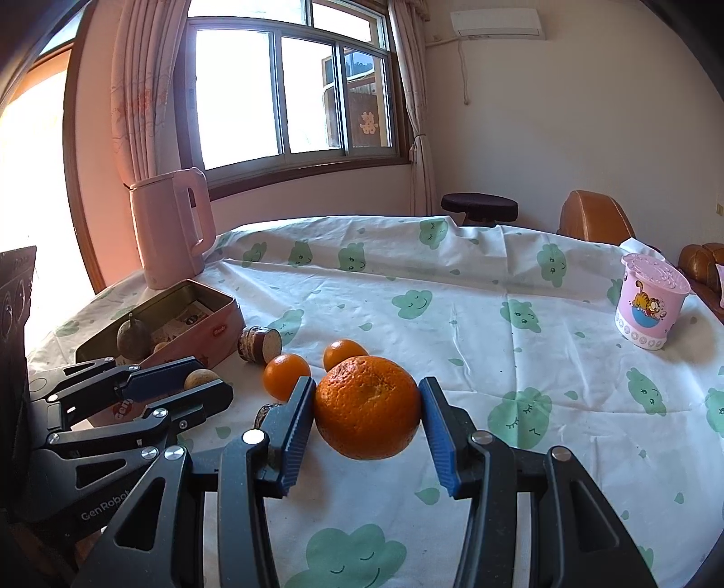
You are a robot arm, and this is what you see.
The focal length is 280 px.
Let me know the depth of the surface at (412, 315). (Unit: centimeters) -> 29.3cm.
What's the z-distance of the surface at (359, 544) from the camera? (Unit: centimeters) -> Depth: 10.8cm.
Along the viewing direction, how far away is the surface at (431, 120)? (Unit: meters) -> Looks like 2.031m.
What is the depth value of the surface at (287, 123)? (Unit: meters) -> Roughly 1.251m from the viewpoint.
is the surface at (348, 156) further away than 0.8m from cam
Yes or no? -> Yes.
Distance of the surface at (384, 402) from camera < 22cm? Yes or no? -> Yes.
